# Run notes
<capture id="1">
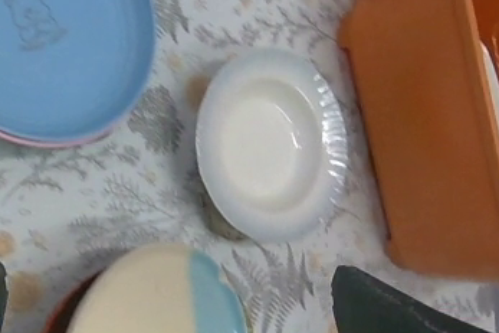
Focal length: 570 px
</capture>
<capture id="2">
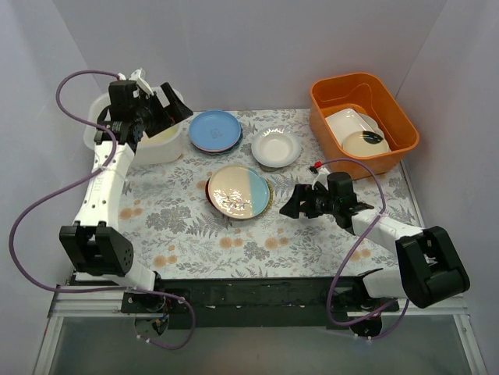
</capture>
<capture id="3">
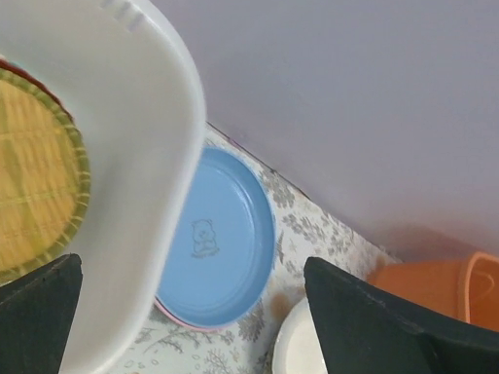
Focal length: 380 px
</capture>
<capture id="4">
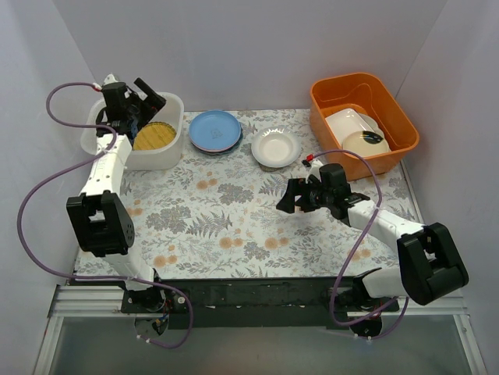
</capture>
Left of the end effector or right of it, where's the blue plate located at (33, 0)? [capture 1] left
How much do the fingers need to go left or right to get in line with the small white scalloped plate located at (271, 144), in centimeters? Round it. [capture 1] right 10
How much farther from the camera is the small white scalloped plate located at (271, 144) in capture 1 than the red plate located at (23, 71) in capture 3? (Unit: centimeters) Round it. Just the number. 23
